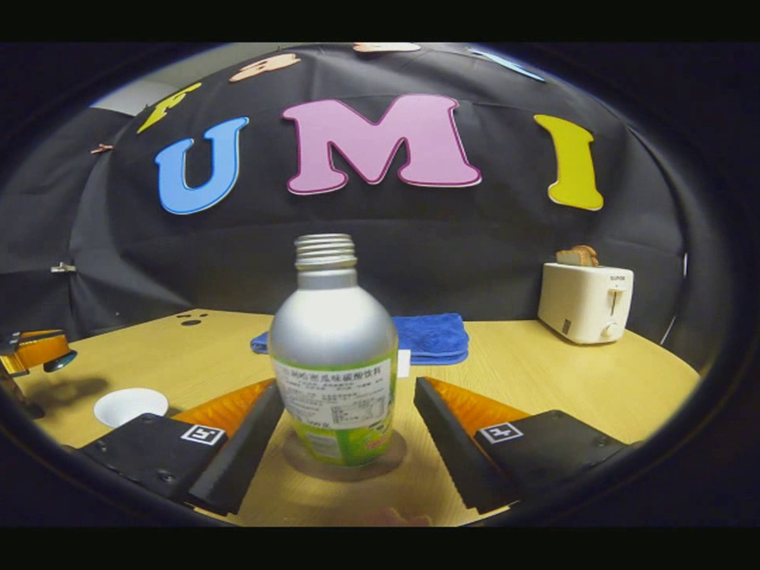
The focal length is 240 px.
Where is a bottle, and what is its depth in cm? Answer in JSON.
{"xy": [332, 339], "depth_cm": 10.0}
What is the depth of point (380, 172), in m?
0.360
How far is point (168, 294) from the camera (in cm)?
54.4
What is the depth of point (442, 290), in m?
0.446
